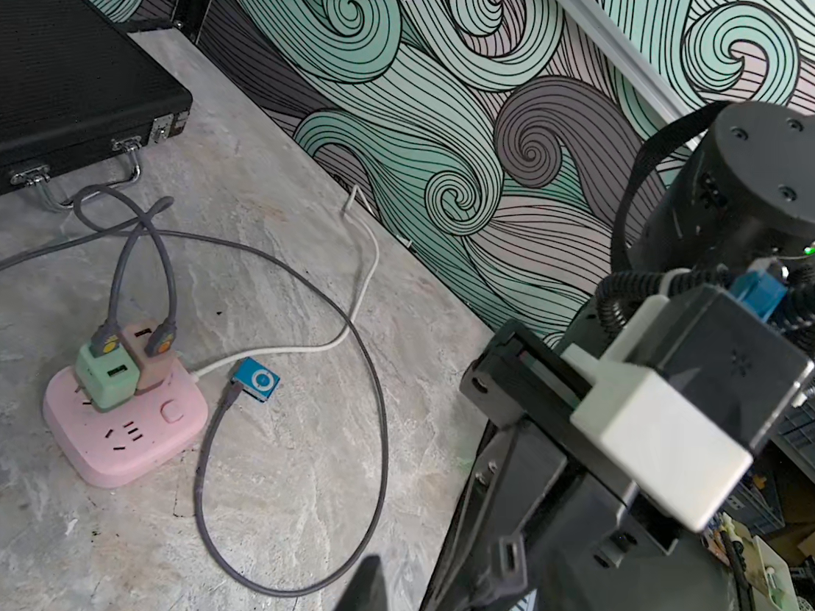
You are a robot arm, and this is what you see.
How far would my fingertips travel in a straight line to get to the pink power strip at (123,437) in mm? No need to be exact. 403
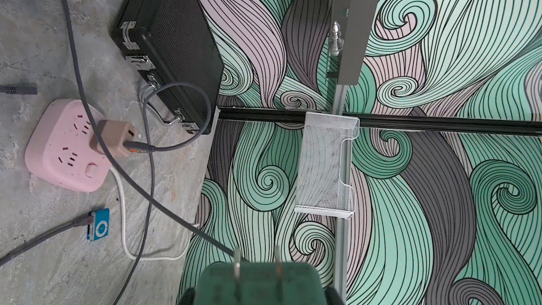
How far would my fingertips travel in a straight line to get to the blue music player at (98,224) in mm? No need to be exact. 385
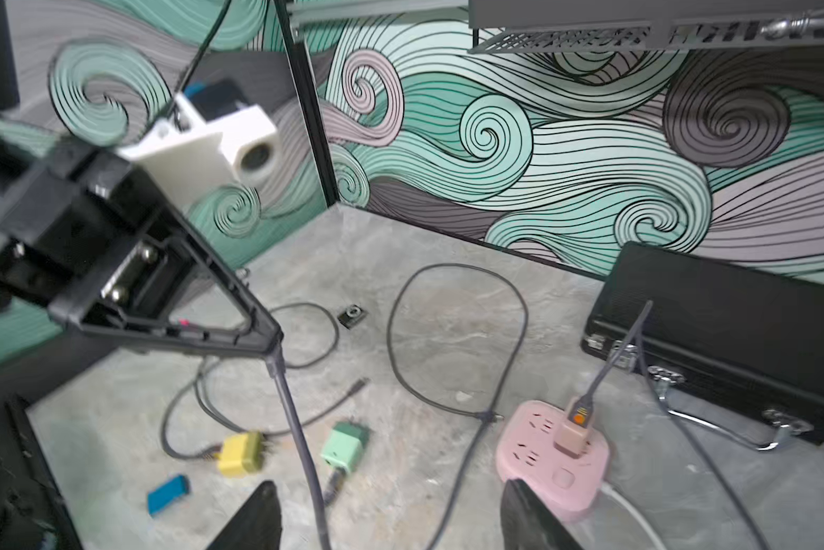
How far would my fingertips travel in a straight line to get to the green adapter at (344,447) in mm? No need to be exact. 341
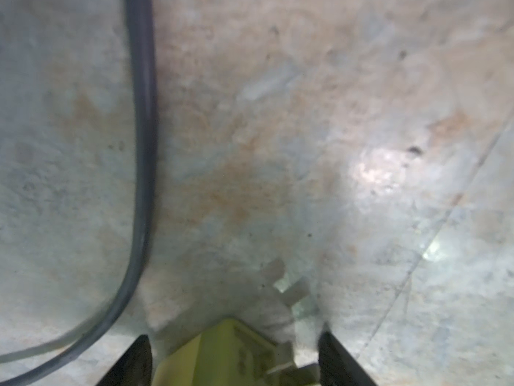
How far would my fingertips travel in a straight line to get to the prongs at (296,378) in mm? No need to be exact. 25
